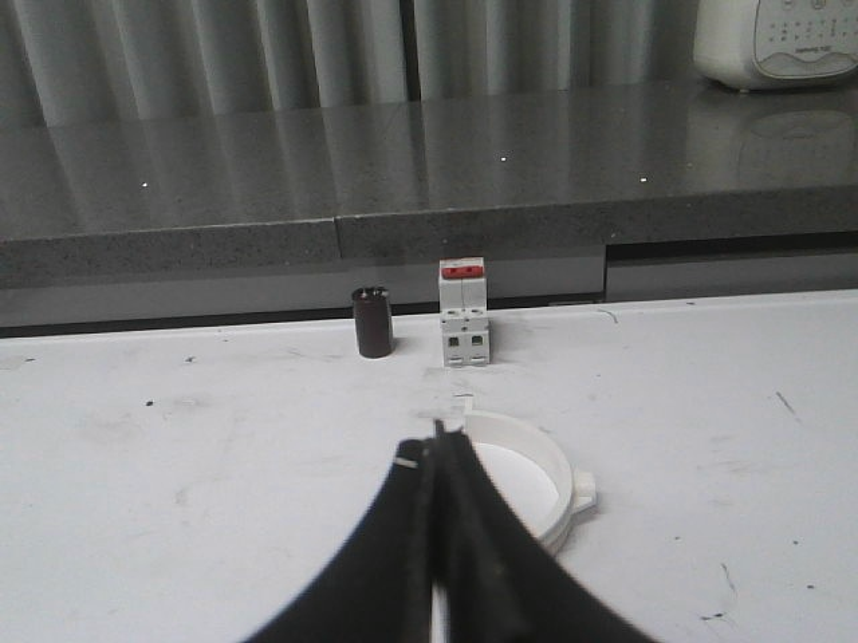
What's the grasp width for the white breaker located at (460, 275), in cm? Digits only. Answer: 3.4
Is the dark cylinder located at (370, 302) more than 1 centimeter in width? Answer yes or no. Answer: Yes
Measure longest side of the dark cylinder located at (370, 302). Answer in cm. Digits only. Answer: 5.7
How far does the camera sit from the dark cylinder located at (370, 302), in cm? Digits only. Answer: 50.6
